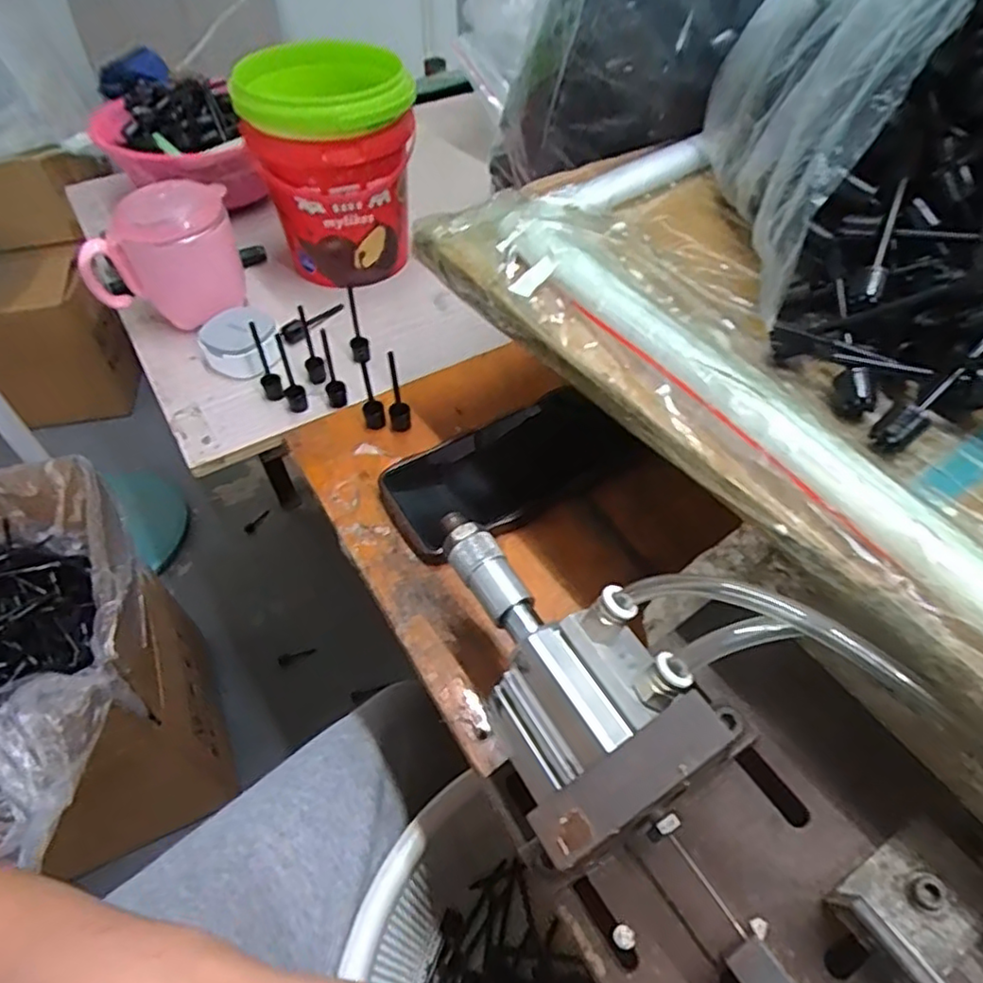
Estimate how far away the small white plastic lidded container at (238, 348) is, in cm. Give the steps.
Opposite edges: (197, 343), (275, 343)
True size ≈ 6.1 cm
Apparent size = 275 - 197 = 78 px
Focal length ≈ 640 px
Distance = focal length × true size / apparent size = 640 × 6.1 / 78 = 50.1 cm
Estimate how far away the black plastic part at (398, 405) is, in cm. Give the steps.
Opposite edges: (393, 351), (400, 432)
True size ≈ 5.6 cm
Apparent size = √((400 - 393)² + (432 - 351)²) = 81 px
Distance = focal length × true size / apparent size = 640 × 5.6 / 81 = 44.2 cm
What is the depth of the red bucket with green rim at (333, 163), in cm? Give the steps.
Opposite edges: (320, 40), (322, 286)
True size ≈ 20.8 cm
Apparent size = √((322 - 320)² + (286 - 40)²) = 246 px
Distance = focal length × true size / apparent size = 640 × 20.8 / 246 = 54.1 cm
